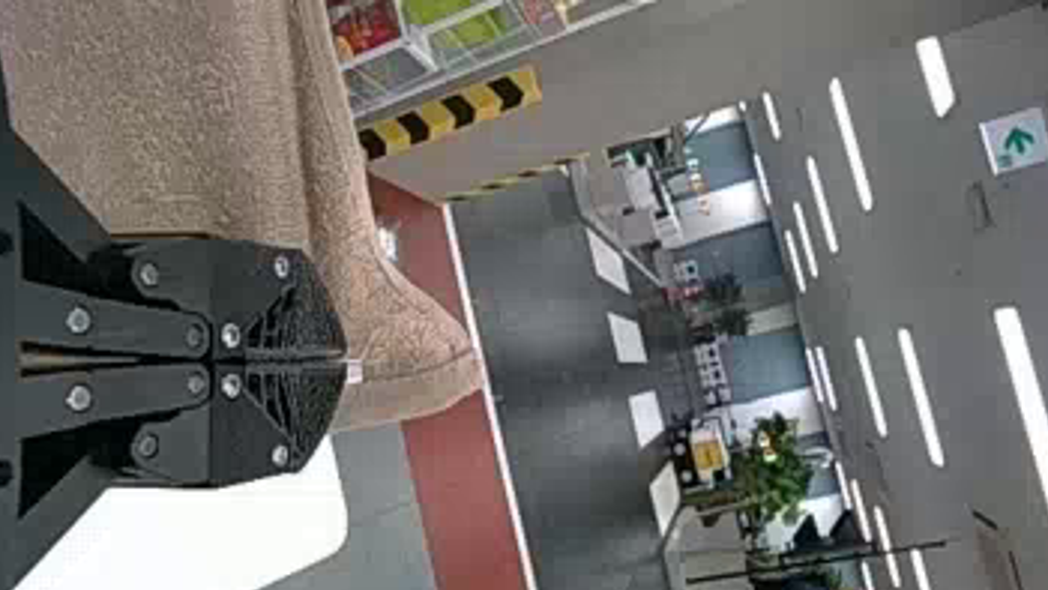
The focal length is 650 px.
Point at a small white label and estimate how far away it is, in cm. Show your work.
Location: (1019, 145)
Endpoints: (1010, 114), (1025, 166)
Apparent span = sqrt((1025 - 1010)^2 + (166 - 114)^2) = 54 px
Real span: about 22.6 cm
Depth = focal length * real span / apparent span = 650 * 22.6 / 54 = 272.0 cm
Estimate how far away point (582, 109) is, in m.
2.560
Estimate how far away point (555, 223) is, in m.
5.748
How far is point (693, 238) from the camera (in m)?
10.208
